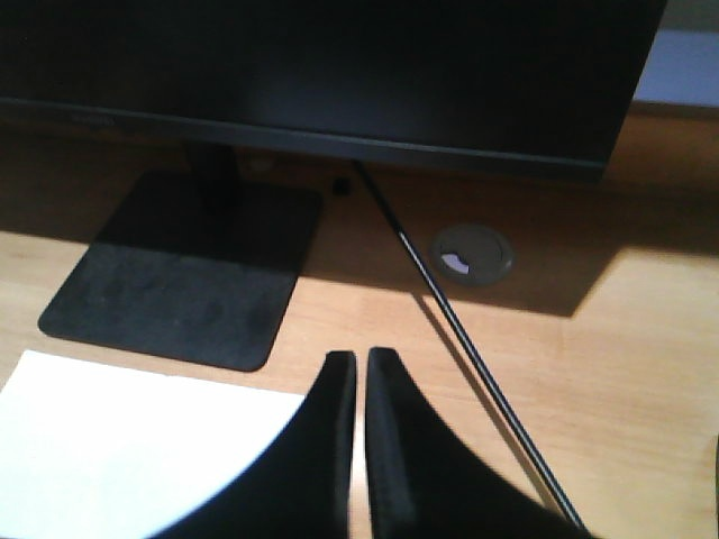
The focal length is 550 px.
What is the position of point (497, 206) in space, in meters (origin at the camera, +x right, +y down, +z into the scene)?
(0.120, -0.039, 0.491)

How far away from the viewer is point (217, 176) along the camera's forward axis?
1.534ft

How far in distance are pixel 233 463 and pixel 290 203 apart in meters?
0.229

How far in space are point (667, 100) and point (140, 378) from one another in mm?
439

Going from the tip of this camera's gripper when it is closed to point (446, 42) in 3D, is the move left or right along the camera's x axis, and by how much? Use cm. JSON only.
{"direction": "right", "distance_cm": 3.9}

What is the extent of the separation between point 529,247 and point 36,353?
14.90 inches

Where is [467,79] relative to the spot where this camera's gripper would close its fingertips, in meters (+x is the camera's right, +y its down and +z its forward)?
(0.051, -0.113, 0.148)

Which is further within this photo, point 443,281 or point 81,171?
point 81,171

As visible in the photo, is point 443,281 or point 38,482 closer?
point 38,482

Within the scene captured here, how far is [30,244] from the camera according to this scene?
46.7 cm

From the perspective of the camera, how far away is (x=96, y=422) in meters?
0.351

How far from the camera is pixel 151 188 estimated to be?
0.509 meters

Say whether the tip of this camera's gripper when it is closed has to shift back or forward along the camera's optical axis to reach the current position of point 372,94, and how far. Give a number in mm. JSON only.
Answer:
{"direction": "forward", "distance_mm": 166}

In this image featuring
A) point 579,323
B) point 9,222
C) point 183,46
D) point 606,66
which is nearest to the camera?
point 606,66

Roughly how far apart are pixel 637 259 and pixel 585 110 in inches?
8.70

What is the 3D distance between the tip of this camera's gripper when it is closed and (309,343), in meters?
0.269

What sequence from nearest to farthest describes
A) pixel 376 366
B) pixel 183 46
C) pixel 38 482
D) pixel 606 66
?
pixel 376 366 → pixel 606 66 → pixel 183 46 → pixel 38 482

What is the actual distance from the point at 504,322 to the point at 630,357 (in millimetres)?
84

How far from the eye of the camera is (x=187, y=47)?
0.288m

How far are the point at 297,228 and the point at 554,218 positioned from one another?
21.9cm

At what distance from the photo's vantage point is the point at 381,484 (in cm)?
8.8

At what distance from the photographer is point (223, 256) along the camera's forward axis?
0.445 m

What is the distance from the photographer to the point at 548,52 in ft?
0.821

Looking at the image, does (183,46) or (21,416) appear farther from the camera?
(21,416)

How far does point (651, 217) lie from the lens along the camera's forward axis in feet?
1.538

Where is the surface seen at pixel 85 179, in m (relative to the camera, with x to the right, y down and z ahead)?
(-0.259, -0.067, 0.525)

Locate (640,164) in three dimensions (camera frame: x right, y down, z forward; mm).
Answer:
(239, -73, 478)
